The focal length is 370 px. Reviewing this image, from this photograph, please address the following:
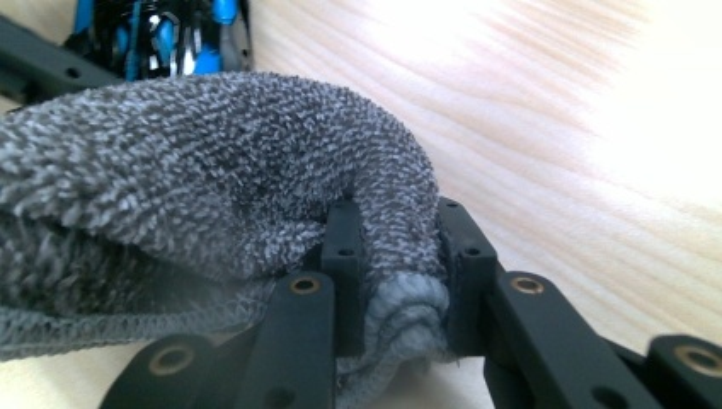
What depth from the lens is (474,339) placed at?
7.7 cm

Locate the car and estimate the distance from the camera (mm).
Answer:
[171, 33], 128 mm

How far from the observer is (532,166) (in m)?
0.14

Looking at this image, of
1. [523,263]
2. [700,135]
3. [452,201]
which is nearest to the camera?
[452,201]

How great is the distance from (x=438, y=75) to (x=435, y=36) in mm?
24

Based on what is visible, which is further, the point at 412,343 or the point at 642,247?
the point at 642,247

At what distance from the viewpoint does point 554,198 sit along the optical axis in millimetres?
134

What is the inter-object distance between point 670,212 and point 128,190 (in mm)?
166

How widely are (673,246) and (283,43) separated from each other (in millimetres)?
173

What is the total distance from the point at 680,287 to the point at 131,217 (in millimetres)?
157

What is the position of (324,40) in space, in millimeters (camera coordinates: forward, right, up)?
(169, -17, 75)

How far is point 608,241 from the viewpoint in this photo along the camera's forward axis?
12.7cm

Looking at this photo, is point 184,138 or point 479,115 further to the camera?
point 479,115

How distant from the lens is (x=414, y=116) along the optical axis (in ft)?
0.49

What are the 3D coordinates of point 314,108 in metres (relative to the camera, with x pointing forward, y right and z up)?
(0.088, -0.011, 0.023)

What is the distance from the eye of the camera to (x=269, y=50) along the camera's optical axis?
0.547ft

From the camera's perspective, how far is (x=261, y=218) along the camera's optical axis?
0.09 m

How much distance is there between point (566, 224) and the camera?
0.425ft
